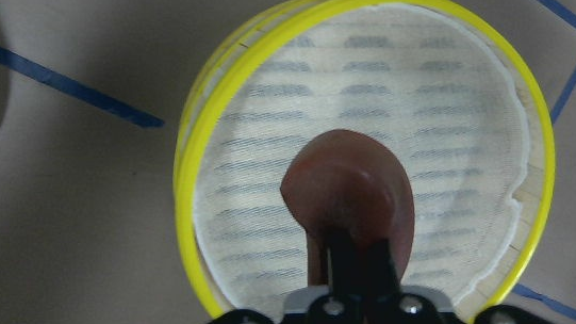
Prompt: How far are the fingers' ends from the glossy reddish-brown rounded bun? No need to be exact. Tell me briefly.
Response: 1 inch in a straight line.

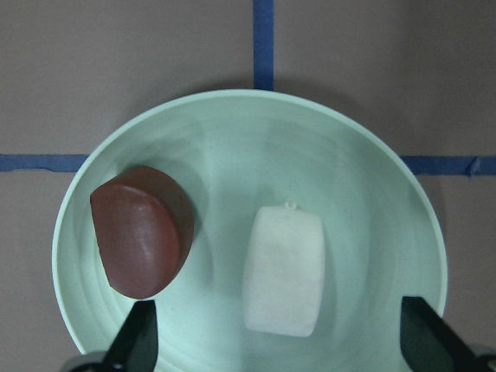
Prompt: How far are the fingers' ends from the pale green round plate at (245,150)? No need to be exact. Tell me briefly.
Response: 3 inches in a straight line.

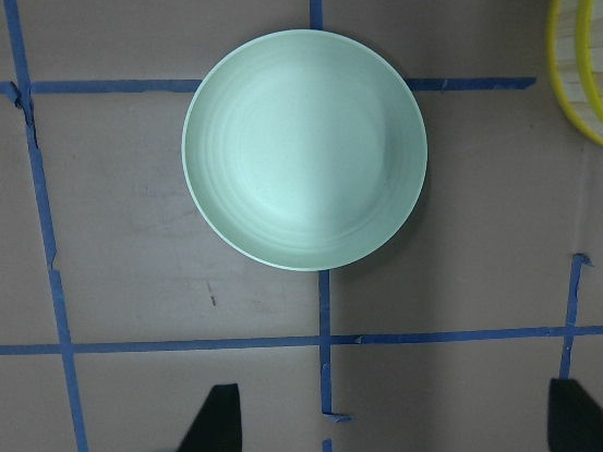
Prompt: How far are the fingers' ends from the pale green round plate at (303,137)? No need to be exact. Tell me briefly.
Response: 12 inches in a straight line.

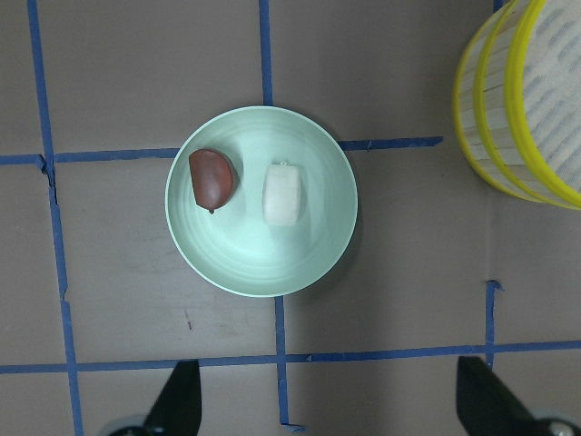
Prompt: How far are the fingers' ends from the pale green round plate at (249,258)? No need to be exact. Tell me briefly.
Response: 12 inches in a straight line.

